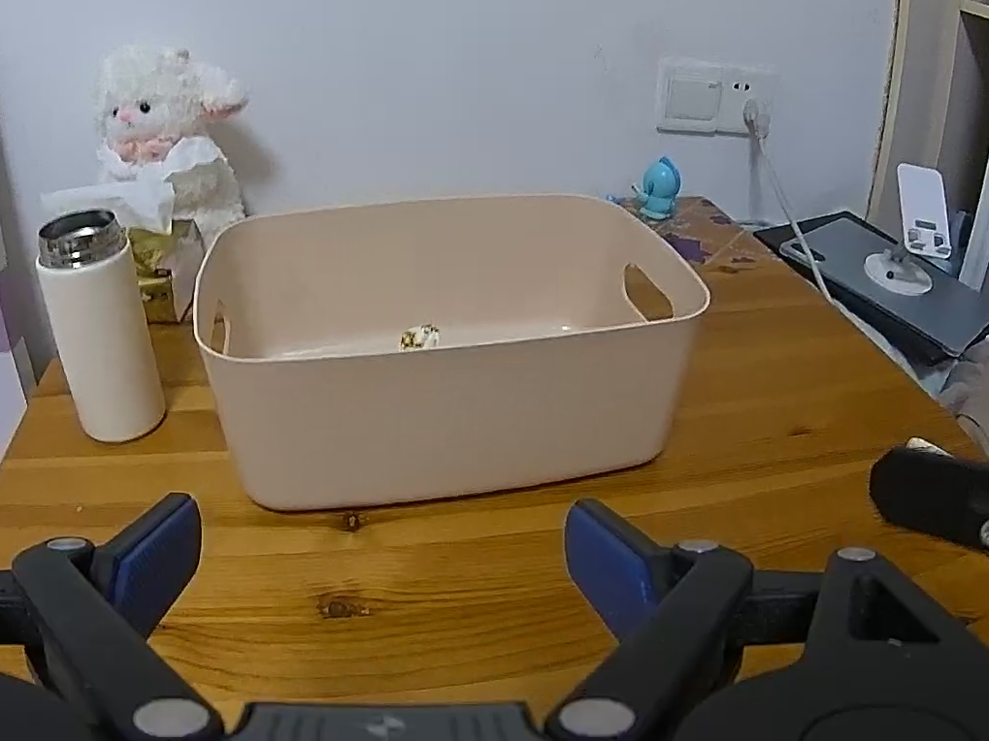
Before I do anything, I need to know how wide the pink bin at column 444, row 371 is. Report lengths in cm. ~26.4 centimetres
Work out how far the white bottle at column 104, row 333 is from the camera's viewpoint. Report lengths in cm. ~43.8 centimetres
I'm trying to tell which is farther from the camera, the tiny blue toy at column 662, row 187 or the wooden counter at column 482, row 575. the tiny blue toy
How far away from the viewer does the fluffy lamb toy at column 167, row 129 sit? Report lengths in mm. ~660 millimetres
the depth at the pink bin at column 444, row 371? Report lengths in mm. ~357 millimetres
